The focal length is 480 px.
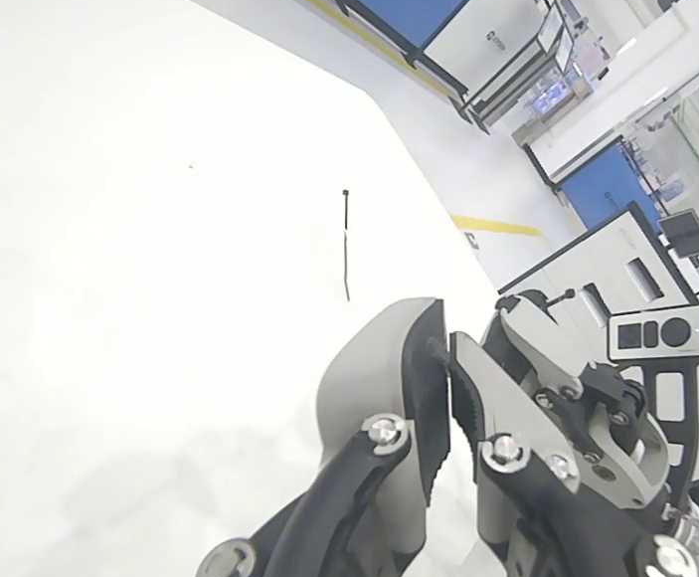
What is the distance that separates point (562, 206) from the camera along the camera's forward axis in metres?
3.966

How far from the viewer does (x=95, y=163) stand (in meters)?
0.324

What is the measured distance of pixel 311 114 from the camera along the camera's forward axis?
0.565 meters

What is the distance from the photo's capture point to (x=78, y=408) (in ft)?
0.770

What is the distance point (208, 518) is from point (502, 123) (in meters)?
4.380

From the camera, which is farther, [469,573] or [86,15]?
[86,15]

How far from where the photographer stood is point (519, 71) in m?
3.450

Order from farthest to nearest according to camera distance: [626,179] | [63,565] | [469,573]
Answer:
[626,179] > [469,573] > [63,565]

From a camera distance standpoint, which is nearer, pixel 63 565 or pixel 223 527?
pixel 63 565

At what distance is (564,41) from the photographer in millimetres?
3269

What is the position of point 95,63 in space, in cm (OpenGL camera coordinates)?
(-17.2, 15.6, -37.4)

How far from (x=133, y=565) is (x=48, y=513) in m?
0.040

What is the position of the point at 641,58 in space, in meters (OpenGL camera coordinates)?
(2.057, 1.644, -2.976)

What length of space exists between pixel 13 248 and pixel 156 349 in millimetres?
79

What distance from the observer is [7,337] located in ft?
0.772

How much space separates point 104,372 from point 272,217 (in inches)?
7.81

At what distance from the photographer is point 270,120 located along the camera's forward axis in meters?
0.497

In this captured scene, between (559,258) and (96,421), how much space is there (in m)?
1.028

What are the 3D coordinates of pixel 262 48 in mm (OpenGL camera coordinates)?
(-92, 269, -569)

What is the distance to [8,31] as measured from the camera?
33.7 cm

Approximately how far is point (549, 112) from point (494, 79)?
1.930ft

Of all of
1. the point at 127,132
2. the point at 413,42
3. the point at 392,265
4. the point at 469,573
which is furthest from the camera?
the point at 413,42

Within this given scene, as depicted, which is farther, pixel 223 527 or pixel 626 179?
pixel 626 179
